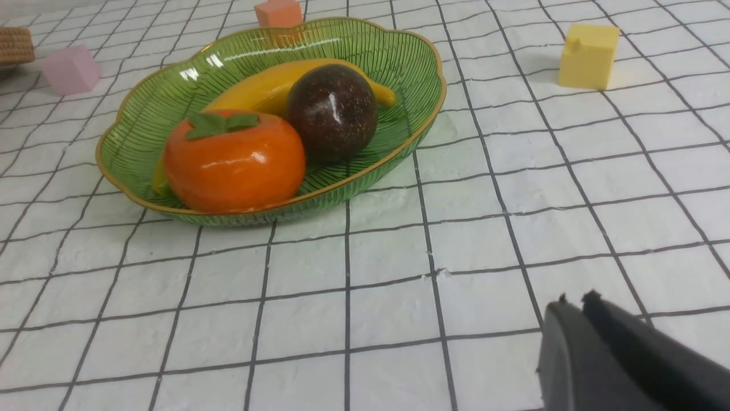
distance from camera to the point at x=619, y=125?
A) 34.8 cm
B) 23.9 cm
C) 50.7 cm
=> A
I'd like the distance from the camera to the plate located at x=171, y=108.
A) 42.0 cm
B) 19.0 cm
C) 28.2 cm
=> A
How far does the camera sit from the point at x=412, y=354?
A) 24.7 cm
B) 15.2 cm
=> A
Compute the depth difference, the point at x=151, y=37 minus the point at x=550, y=138.
A) 24.7 cm
B) 121.5 cm
C) 42.0 cm
D) 71.4 cm
=> A
Tell me which of the point at x=250, y=380 and the point at x=6, y=315 sits nearer to the lens.
A) the point at x=6, y=315
B) the point at x=250, y=380
=> B
The point at x=6, y=315 and the plate located at x=171, y=108: distance?
A) 11.1 cm
B) 33.0 cm
C) 6.5 cm
D) 19.2 cm
=> D
Estimate the distance between the camera and the point at x=580, y=332.
A) 3.4 cm
B) 4.7 cm
C) 6.7 cm
D) 9.5 cm
=> D
If I drew a straight line from the point at x=580, y=332 to the point at x=550, y=138, how long would it be?
A) 27.6 cm
B) 60.0 cm
=> A
